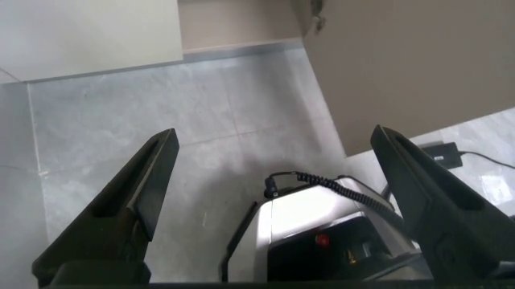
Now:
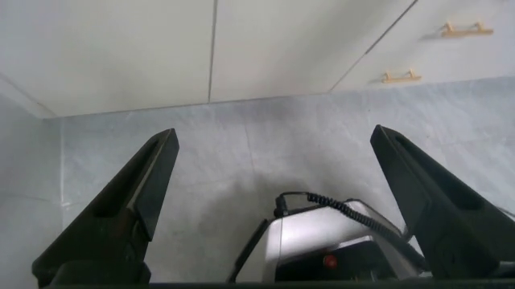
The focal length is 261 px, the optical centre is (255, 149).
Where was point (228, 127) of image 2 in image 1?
[209, 88]
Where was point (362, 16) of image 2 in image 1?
out of view
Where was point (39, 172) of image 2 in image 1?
[6, 139]
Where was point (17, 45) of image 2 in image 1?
out of view
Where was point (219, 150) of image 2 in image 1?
[200, 112]
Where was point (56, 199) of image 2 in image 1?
[31, 168]
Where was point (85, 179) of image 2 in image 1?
[61, 147]
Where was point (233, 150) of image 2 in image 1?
[215, 112]
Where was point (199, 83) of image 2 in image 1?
[171, 36]
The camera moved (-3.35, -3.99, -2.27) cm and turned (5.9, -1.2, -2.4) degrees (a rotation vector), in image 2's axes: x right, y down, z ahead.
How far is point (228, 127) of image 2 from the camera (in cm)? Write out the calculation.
Same point in image 1: (209, 88)
Lens distortion: small
With the camera's turn undone = (209, 88) rotated by (-5.9, 1.2, 2.4) degrees = (217, 114)
Shift in y = 114 - 127 = -13 px
Pixels from centre = 114 - 149 = -35 px
Depth = (focal length × move down - pixels from centre × move ahead) / shift = (261 × (-3.99) - (-35) × (-2.27)) / (-13) = (-1041.39 - 79.45) / (-13) = -1120.84 / (-13) = 86.2 cm
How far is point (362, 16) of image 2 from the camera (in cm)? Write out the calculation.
Same point in image 1: out of view, so can't triangulate
Depth ≈ 49.8 cm
